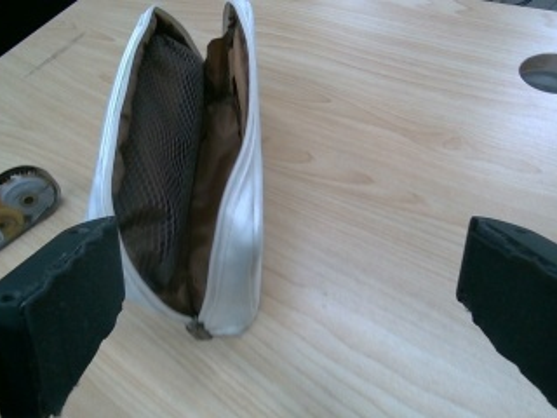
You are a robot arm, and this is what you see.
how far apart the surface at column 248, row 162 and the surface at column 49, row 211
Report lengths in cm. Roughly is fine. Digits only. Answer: 22
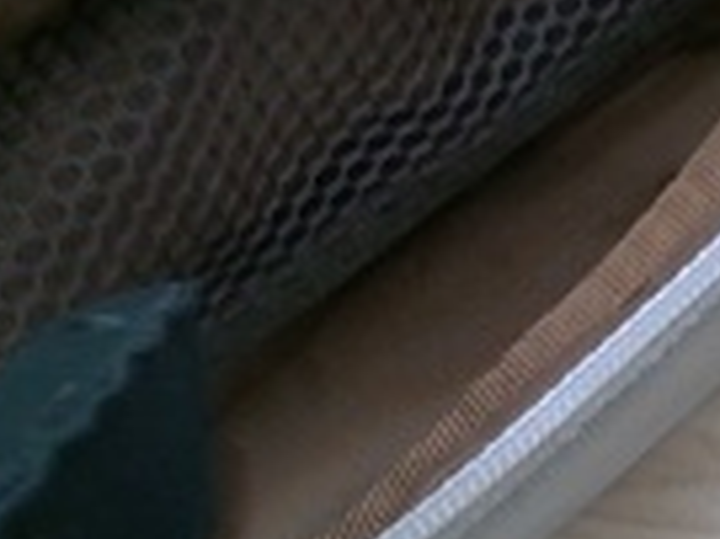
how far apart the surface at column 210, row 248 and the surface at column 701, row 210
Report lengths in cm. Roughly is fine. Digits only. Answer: 6
